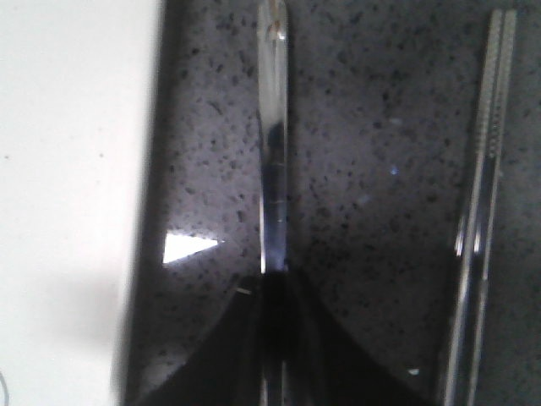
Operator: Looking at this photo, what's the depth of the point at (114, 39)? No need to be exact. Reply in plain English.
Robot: Looks like 12 centimeters.
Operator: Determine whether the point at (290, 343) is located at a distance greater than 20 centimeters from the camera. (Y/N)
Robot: N
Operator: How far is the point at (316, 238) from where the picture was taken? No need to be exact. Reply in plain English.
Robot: Close to 12 centimeters.
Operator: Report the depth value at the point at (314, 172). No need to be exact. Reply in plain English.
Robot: It's about 12 centimeters away.
